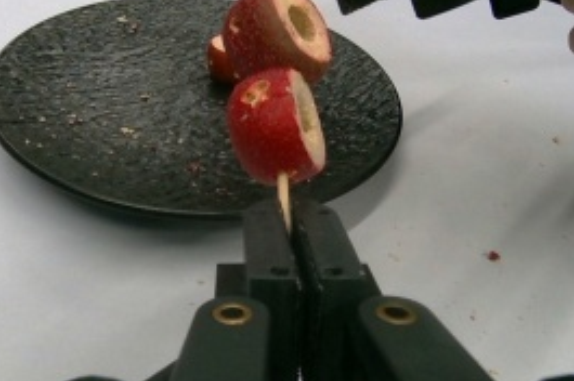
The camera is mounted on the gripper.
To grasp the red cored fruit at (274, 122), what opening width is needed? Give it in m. approx. 0.021m
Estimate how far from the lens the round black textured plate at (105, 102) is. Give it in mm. approx. 238mm
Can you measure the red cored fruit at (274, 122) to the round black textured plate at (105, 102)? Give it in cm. approx. 16.1cm
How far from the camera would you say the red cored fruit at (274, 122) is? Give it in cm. approx. 10.1cm
